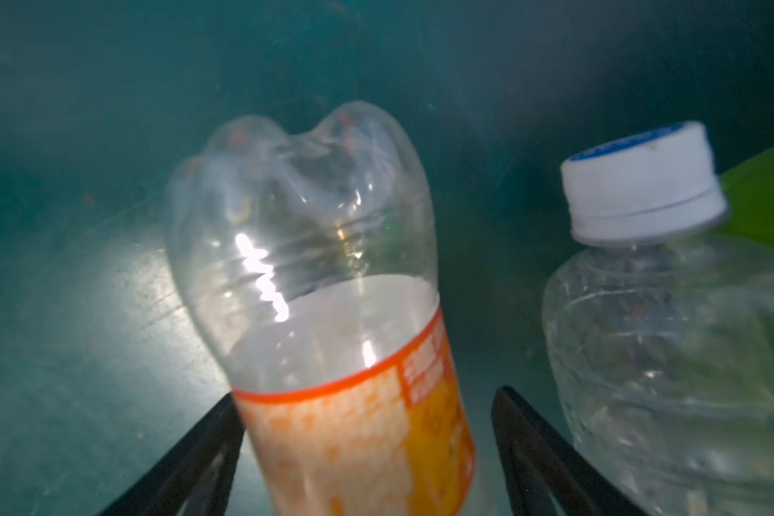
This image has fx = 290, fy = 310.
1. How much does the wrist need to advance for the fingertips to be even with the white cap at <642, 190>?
around 1.1 cm
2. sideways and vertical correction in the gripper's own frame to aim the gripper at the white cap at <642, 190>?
7.5 cm right and 6.4 cm up
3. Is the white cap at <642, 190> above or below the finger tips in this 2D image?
above
